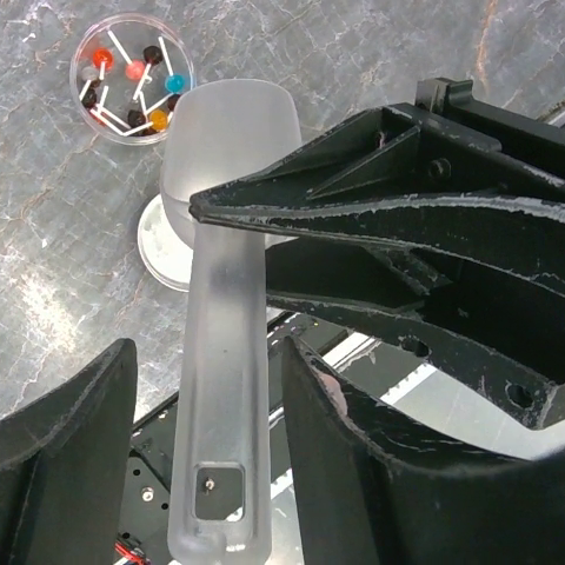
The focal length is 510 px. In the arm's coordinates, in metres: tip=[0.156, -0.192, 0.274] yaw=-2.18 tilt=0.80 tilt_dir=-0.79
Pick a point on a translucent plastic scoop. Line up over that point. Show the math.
Translucent plastic scoop: pixel (236, 124)
Going straight down, the gripper lands at: (207, 347)
Offset right in the image ≈ 0.025 m
Offset up in the image ≈ 0.078 m
Image right, in the arm's axes = (cos(yaw), sin(yaw)) = (cos(-2.18), sin(-2.18)) = (-0.572, -0.820)
Image up, in the arm's axes = (-sin(yaw), cos(yaw)) = (0.820, -0.572)
Move = offset right × image right + offset up × image up = 0.025 × (-0.572, -0.820) + 0.078 × (0.820, -0.572) = (0.050, -0.065) m
New position = tip + move = (0.156, -0.192) + (0.050, -0.065) = (0.206, -0.257) m
Distance to move = √(0.050² + (-0.065)²) = 0.082 m
Lined up before moving (within 0.02 m)? 0.082 ≥ 0.02, so no
